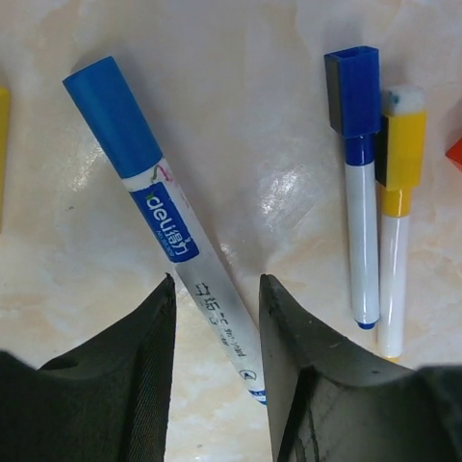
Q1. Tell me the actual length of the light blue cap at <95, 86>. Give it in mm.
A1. Approximately 31 millimetres

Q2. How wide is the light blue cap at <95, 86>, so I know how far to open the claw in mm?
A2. Approximately 14 millimetres

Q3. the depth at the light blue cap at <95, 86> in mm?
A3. Approximately 108 millimetres

